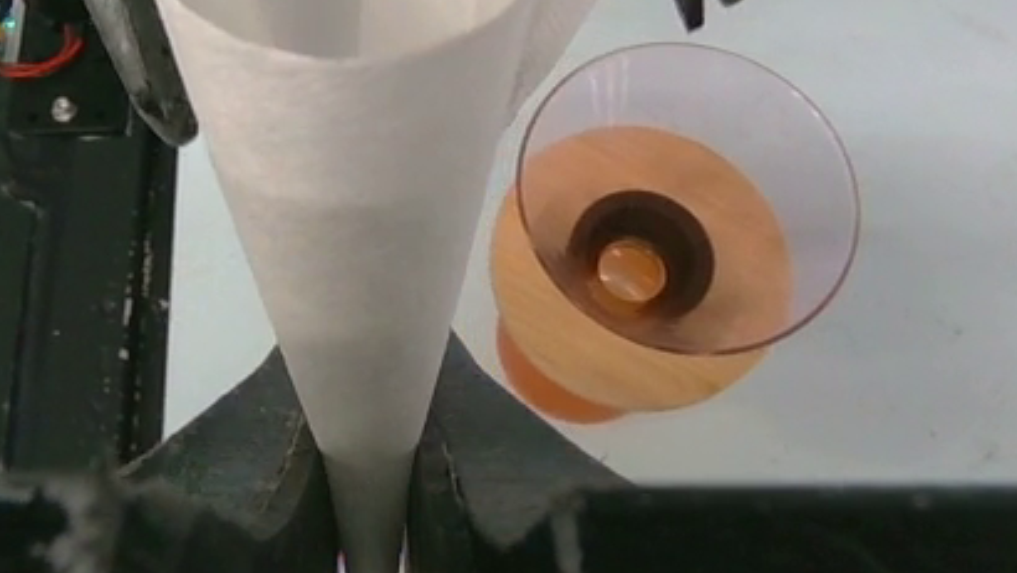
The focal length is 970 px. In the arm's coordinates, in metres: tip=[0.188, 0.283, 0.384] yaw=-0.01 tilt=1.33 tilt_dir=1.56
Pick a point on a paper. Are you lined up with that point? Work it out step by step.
Paper: pixel (358, 97)
Where the gripper would land if lowered vertically: (381, 552)
Error right in the image ~ 0.000 m
Error up in the image ~ -0.018 m (measured in the arm's xy plane; from this camera angle, the point appears above the landing spot)
Image right, in the arm's axes = (cos(yaw), sin(yaw)) = (cos(-0.01), sin(-0.01)) = (1.000, -0.010)
Image up, in the arm's axes = (-sin(yaw), cos(yaw)) = (0.010, 1.000)
Move = error right * image right + error up * image up = 0.000 * (1.000, -0.010) + (-0.018) * (0.010, 1.000) = (0.000, -0.018) m
Target = tip + move = (0.188, 0.283) + (0.000, -0.018) = (0.188, 0.265) m
Length of the move = sqrt(0.000**2 + (-0.018)**2) = 0.018 m
Lined up (within 0.02 m)? 0.018 < 0.02, so yes
